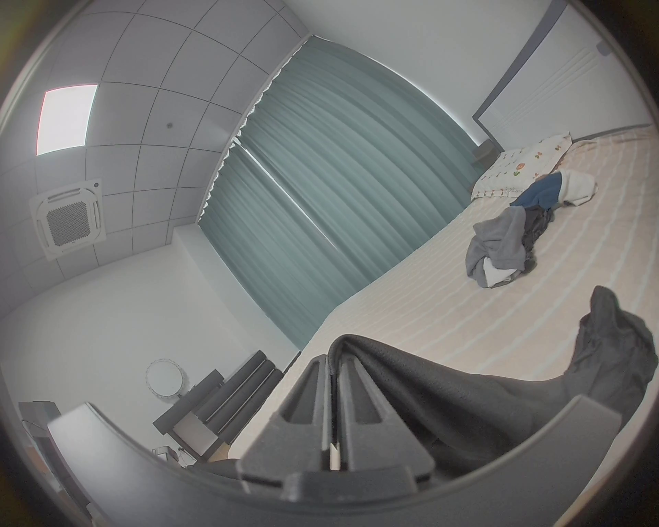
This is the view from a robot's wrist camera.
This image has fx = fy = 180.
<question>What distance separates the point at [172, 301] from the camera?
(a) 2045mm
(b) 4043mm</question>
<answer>a</answer>
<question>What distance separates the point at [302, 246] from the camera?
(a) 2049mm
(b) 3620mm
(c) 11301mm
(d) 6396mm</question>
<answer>a</answer>
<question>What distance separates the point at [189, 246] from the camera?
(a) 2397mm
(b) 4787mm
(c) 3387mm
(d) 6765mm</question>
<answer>a</answer>
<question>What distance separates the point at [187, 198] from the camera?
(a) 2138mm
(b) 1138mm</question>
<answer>a</answer>
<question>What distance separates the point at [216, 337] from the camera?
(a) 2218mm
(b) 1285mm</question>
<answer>a</answer>
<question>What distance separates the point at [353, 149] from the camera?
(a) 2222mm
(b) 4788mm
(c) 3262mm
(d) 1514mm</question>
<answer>d</answer>
